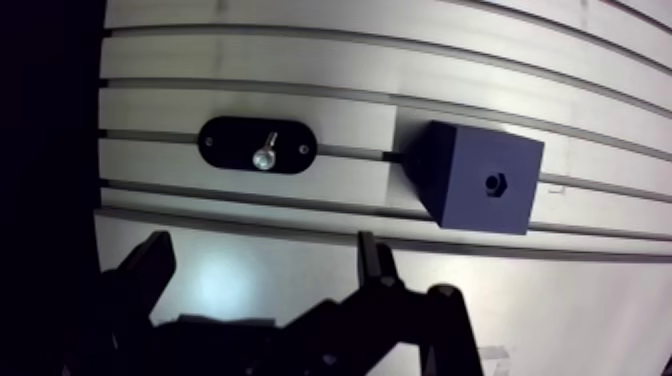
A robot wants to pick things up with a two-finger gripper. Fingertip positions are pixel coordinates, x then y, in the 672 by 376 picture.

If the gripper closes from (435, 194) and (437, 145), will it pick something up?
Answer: No

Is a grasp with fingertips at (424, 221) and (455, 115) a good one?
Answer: Yes

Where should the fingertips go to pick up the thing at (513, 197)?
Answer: [[428, 223], [453, 114]]

